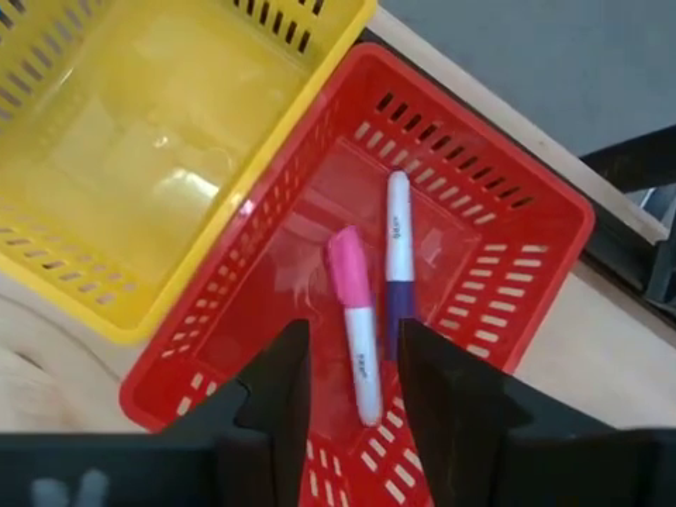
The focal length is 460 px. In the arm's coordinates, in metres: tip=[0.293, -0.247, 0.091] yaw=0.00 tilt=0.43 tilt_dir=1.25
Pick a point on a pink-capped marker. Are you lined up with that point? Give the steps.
Pink-capped marker: pixel (351, 283)
Where the gripper would land: (301, 306)
Error right in the picture: about 0.022 m
Error up in the picture: about 0.010 m
Picture right, in the arm's axes = (cos(yaw), sin(yaw)) = (cos(0.00), sin(0.00)) = (1.000, 0.000)
Picture up, in the arm's axes = (-sin(yaw), cos(yaw)) = (0.000, 1.000)
Move = error right * picture right + error up * picture up = 0.022 * (1.000, 0.000) + 0.010 * (0.000, 1.000) = (0.022, 0.010) m
Target = tip + move = (0.293, -0.247) + (0.022, 0.010) = (0.315, -0.237) m
Length of the move = sqrt(0.022^2 + 0.010^2) = 0.024 m
Lined up (within 0.02 m)? 0.024 >= 0.02, so no
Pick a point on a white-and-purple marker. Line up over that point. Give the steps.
White-and-purple marker: pixel (400, 254)
Where the gripper would land: (301, 306)
Error right in the picture: about 0.044 m
Error up in the picture: about 0.024 m
Picture right, in the arm's axes = (cos(yaw), sin(yaw)) = (cos(0.00), sin(0.00)) = (1.000, 0.000)
Picture up, in the arm's axes = (-sin(yaw), cos(yaw)) = (0.000, 1.000)
Move = error right * picture right + error up * picture up = 0.044 * (1.000, 0.000) + 0.024 * (0.000, 1.000) = (0.044, 0.024) m
Target = tip + move = (0.293, -0.247) + (0.044, 0.024) = (0.337, -0.223) m
Length of the move = sqrt(0.044^2 + 0.024^2) = 0.050 m
Lined up before the move (within 0.02 m)? 0.050 >= 0.02, so no
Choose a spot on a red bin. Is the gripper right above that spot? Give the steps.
Red bin: pixel (492, 157)
Where the gripper would land: (301, 306)
Error right in the picture: about 0.069 m
Error up in the picture: about 0.060 m
Picture right, in the arm's axes = (cos(yaw), sin(yaw)) = (cos(0.00), sin(0.00)) = (1.000, 0.000)
Picture up, in the arm's axes = (-sin(yaw), cos(yaw)) = (0.000, 1.000)
Move = error right * picture right + error up * picture up = 0.069 * (1.000, 0.000) + 0.060 * (0.000, 1.000) = (0.069, 0.060) m
Target = tip + move = (0.293, -0.247) + (0.069, 0.060) = (0.362, -0.187) m
Length of the move = sqrt(0.069^2 + 0.060^2) = 0.091 m
Lined up (within 0.02 m)? 0.091 >= 0.02, so no
